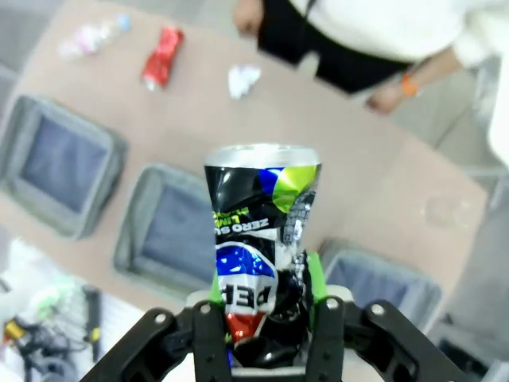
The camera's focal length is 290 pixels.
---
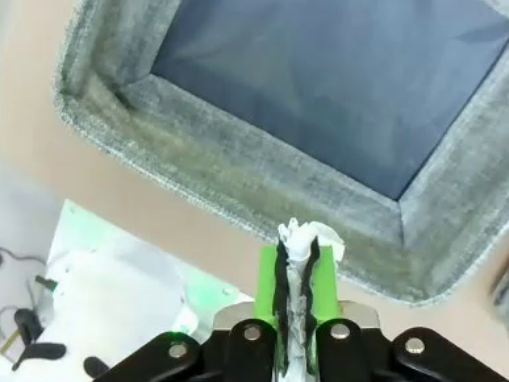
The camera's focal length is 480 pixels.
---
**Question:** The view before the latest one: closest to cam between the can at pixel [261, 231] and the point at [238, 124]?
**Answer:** The closer one is the can at pixel [261, 231].

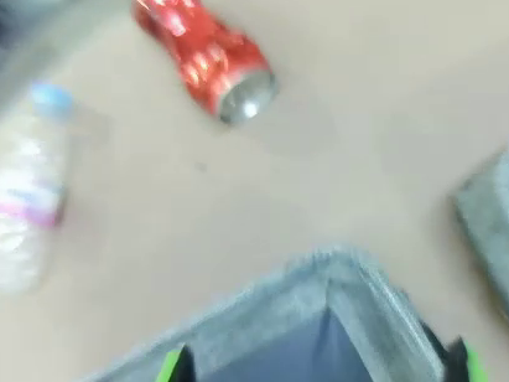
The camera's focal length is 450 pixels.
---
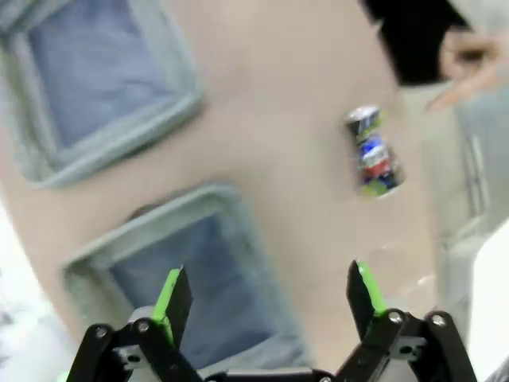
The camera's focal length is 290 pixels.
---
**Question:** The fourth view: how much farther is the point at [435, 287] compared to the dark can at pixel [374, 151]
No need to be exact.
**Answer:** By about 11 cm.

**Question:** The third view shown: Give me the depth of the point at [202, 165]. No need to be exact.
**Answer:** I'd estimate 34 cm.

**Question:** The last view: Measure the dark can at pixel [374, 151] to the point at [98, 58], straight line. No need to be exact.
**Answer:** Roughly 37 cm.

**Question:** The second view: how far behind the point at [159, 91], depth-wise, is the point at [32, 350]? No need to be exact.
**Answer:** 7 cm more distance.

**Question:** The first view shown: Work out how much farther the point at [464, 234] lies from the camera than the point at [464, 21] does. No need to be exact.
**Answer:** Depth difference is 23 cm.

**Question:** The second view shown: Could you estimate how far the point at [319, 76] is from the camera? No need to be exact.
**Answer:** Around 31 cm.

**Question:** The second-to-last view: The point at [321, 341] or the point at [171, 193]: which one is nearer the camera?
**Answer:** I'd say the point at [321, 341].

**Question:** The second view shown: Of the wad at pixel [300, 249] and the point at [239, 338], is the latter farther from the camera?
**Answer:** No.

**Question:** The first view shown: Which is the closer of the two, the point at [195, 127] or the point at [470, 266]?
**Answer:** Pretty sure it's the point at [195, 127].

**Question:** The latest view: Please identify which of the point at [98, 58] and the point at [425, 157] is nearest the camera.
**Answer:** Looks like the point at [98, 58].

